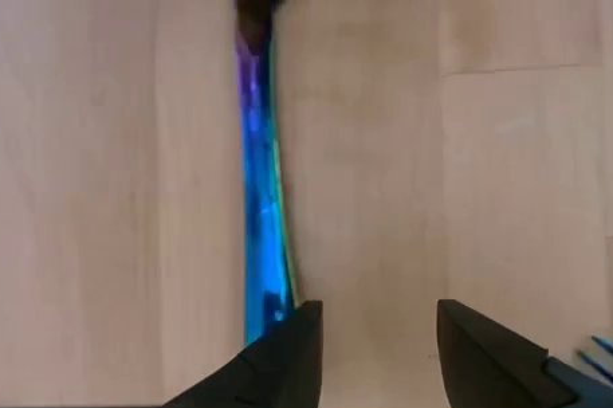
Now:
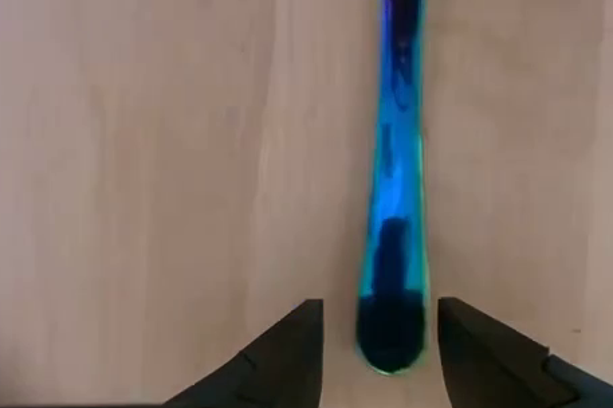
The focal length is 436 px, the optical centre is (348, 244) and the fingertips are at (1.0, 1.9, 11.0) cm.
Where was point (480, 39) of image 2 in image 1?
[331, 99]
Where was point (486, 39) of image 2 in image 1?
[336, 98]
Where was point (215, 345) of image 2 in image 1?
[143, 389]
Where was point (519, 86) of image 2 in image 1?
[370, 136]
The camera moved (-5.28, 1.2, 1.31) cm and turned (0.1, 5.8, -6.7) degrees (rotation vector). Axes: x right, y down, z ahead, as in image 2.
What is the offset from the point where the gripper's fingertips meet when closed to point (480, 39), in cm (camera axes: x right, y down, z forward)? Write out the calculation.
Same point in image 1: (331, 99)
Lens distortion: small
With the camera's turn undone = (331, 99) rotated by (-0.1, -5.8, 6.7) degrees = (304, 95)
Disparity in x = 304 − 480 = -176 px
Pixels from centre = 304 − 348 = -44 px
Depth = (focal length × move right − pixels from centre × move ahead) ÷ disparity = (436 × (-5.28) − (-44) × 1.31) ÷ (-176) = (-2302.08 − (-57.64)) ÷ (-176) = -2244.44 ÷ (-176) = 12.8 cm
Right of the camera = (x − centre x) × depth ÷ focal length = (480 − 348) × 12.8 ÷ 436 = 3.9 cm
Down from the camera = (y − centre y) × depth ÷ focal length = (39 − 244) × 12.8 ÷ 436 = -6.0 cm
Offset = (right, down, depth) − fingertips = (3.9, -6.0, 12.8) − (1.0, 1.9, 11.0) = (2.9, -7.9, 1.8) cm
Between the fingers? no
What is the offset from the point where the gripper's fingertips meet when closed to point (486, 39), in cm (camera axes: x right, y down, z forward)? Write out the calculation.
Same point in image 1: (336, 98)
Lens distortion: small
With the camera's turn undone = (336, 98) rotated by (-0.1, -5.8, 6.7) degrees = (309, 95)
Disparity in x = 309 − 486 = -177 px
Pixels from centre = 309 − 348 = -39 px
Depth = (focal length × move right − pixels from centre × move ahead) ÷ disparity = (436 × (-5.28) − (-39) × 1.31) ÷ (-177) = (-2302.08 − (-51.09)) ÷ (-177) = -2250.99 ÷ (-177) = 12.7 cm
Right of the camera = (x − centre x) × depth ÷ focal length = (486 − 348) × 12.7 ÷ 436 = 4.0 cm
Down from the camera = (y − centre y) × depth ÷ focal length = (39 − 244) × 12.7 ÷ 436 = -6.0 cm
Offset = (right, down, depth) − fingertips = (4.0, -6.0, 12.7) − (1.0, 1.9, 11.0) = (3.0, -7.9, 1.7) cm
Between the fingers? no
